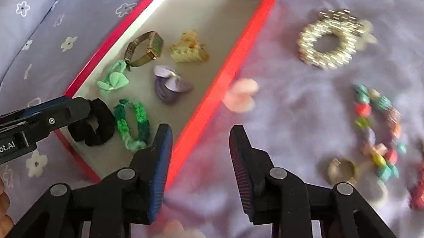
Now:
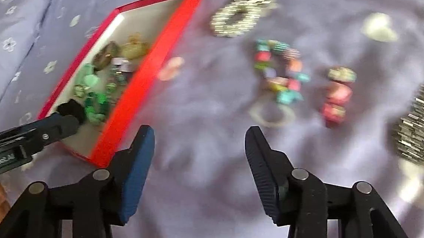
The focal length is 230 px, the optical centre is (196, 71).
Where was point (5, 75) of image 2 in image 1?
[15, 43]
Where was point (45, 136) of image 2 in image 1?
moved
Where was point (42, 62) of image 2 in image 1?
[59, 35]
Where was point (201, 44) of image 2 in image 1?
[282, 68]
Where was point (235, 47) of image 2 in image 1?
[327, 85]
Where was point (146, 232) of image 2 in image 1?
out of view
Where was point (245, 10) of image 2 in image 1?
[339, 36]
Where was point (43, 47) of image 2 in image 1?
[61, 16]
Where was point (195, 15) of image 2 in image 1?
[269, 22]
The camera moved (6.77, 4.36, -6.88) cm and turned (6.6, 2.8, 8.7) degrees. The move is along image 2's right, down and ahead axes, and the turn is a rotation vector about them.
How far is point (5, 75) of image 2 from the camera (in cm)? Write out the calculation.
Same point in image 1: (15, 43)
Lens distortion: too large to triangulate
Depth by eye: about 53.5 cm
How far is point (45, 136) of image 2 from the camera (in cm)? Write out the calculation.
Same point in image 1: it moved, so can't triangulate
Depth by eye: about 16.2 cm
